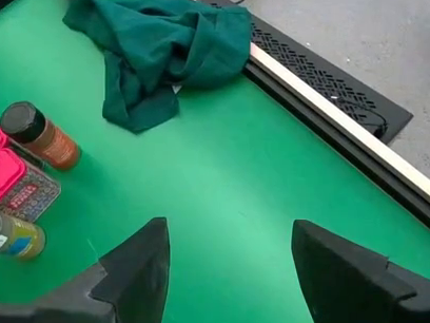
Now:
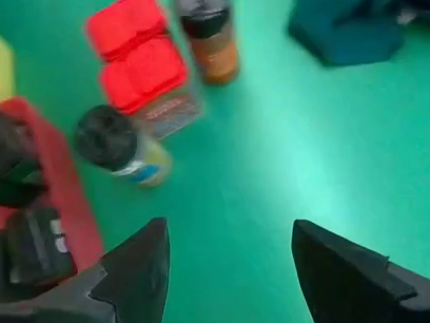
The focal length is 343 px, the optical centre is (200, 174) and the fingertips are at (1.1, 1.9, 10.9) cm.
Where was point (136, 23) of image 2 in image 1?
out of view
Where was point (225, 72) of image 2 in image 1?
[65, 158]
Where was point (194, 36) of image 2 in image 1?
[26, 141]
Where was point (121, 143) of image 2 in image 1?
out of view
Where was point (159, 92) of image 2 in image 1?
[10, 184]
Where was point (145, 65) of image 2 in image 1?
out of view
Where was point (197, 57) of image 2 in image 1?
[38, 154]
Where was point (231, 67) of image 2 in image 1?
[69, 154]
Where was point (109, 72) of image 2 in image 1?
out of view
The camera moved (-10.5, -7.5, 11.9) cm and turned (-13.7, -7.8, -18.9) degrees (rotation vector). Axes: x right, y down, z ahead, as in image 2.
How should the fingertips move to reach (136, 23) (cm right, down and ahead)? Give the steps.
Same point in image 1: out of view, so can't triangulate
Depth by eye ≈ 27.9 cm
Right of the camera ≈ -5.3 cm
Down from the camera ≈ -12.4 cm
Offset = (right, down, depth) − fingertips = (-5.3, -12.4, 27.9) − (1.1, 1.9, 10.9) = (-6.4, -14.3, 17.0) cm
Would closing now pinch that exact spot? no
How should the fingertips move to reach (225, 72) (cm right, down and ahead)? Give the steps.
Same point in image 1: (65, 158)
Lens distortion: small
Corrected for the turn = (65, 158) rotated by (13.7, 7.8, 18.9) degrees = (136, 40)
Shift in x = 136 − 225 = -89 px
Pixels from centre = 136 − 200 = -64 px
Depth = (focal length × move right − pixels from centre × move ahead) ÷ shift = (343 × (-10.5) − (-64) × 11.9) ÷ (-89) = (-3601.5 − (-761.6)) ÷ (-89) = -2839.9 ÷ (-89) = 31.9 cm
Right of the camera = (x − centre x) × depth ÷ focal length = (225 − 200) × 31.9 ÷ 343 = 2.3 cm
Down from the camera = (y − centre y) × depth ÷ focal length = (72 − 174) × 31.9 ÷ 343 = -9.5 cm
Offset = (right, down, depth) − fingertips = (2.3, -9.5, 31.9) − (1.1, 1.9, 10.9) = (1.2, -11.4, 21.0) cm
Would closing now pinch that exact spot? no
